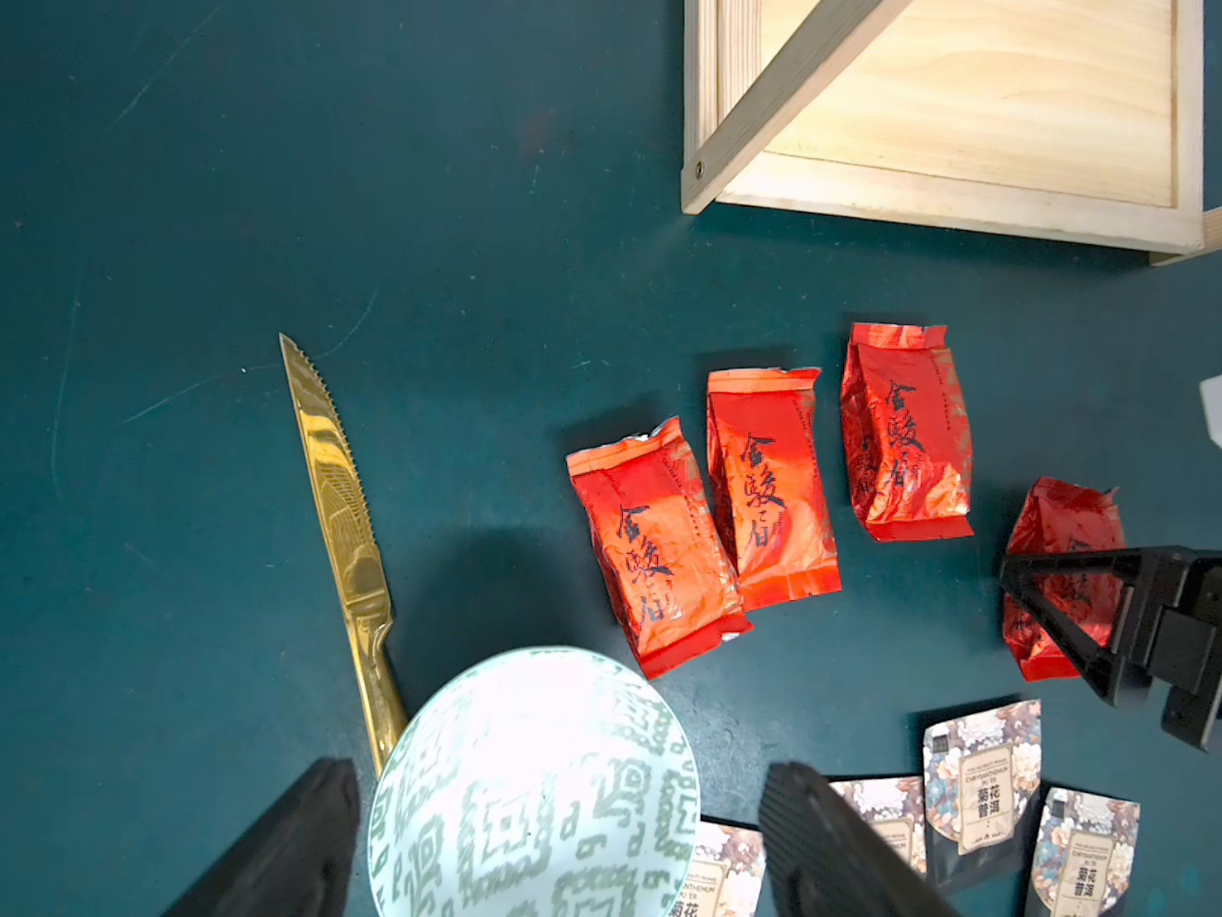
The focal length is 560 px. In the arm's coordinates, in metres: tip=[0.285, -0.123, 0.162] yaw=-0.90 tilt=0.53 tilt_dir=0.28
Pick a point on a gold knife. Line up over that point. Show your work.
Gold knife: pixel (344, 516)
Spot straight below the gripper: (486, 610)
Gap right in the image ~ -0.059 m
Gap up in the image ~ 0.040 m
Image right, in the arm's axes = (cos(yaw), sin(yaw)) = (cos(-0.90), sin(-0.90)) = (0.622, -0.783)
Image up, in the arm's axes = (-sin(yaw), cos(yaw)) = (0.783, 0.622)
Move = gap right * image right + gap up * image up = -0.059 * (0.622, -0.783) + 0.040 * (0.783, 0.622) = (-0.005, 0.071) m
Goal = tip + move = (0.285, -0.123) + (-0.005, 0.071) = (0.280, -0.052) m
Distance to move = sqrt((-0.005)**2 + 0.071**2) = 0.071 m
Lined up already (within 0.02 m)? 0.071 >= 0.02, so no
